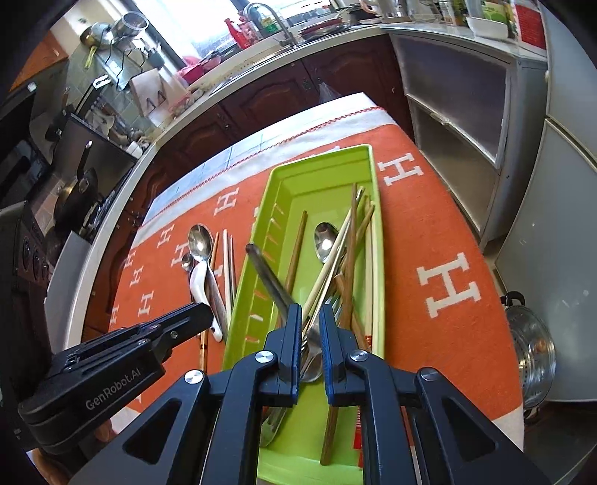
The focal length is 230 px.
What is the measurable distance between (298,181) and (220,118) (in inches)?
31.48

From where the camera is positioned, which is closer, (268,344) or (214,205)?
(268,344)

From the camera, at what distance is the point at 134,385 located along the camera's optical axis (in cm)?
6.1

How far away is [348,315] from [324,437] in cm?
10.4

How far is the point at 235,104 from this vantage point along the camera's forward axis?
29.63 inches

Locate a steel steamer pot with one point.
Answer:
(533, 347)

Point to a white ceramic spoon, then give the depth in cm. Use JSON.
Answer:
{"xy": [199, 281], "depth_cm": 25.7}

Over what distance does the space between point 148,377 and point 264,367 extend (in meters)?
0.055

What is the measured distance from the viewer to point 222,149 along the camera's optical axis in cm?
90.7

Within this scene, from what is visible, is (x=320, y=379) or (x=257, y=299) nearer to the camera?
(x=320, y=379)

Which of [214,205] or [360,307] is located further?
[214,205]

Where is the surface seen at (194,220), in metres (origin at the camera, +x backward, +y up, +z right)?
(-0.378, 0.065, -0.209)

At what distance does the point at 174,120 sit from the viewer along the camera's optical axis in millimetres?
910

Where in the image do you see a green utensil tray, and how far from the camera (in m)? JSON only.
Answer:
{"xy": [321, 168], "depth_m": 0.248}

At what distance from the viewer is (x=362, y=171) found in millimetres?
241

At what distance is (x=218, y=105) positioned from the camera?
0.735 meters

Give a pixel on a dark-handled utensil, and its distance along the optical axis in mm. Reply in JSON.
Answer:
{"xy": [268, 278], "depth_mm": 196}

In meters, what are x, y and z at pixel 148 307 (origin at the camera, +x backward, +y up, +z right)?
(-0.320, -0.088, -0.278)

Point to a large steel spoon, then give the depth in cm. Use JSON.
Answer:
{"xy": [199, 242], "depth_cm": 30.4}

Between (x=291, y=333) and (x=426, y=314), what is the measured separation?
11.9cm

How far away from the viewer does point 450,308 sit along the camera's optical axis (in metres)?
0.151

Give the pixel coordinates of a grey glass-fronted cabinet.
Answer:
(455, 123)

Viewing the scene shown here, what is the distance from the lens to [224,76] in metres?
0.999
